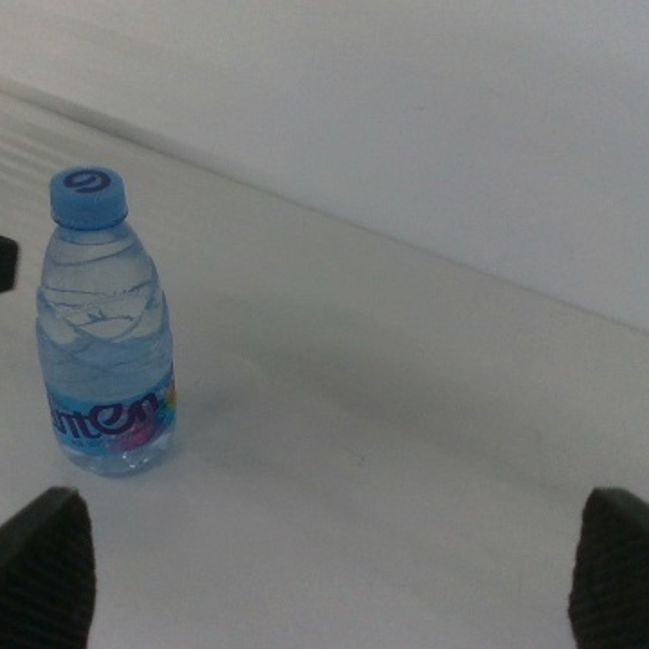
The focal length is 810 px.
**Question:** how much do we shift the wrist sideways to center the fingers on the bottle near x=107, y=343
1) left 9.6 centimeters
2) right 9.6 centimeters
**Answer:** 1

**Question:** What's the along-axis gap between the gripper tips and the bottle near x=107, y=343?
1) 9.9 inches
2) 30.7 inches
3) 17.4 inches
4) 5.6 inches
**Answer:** 1

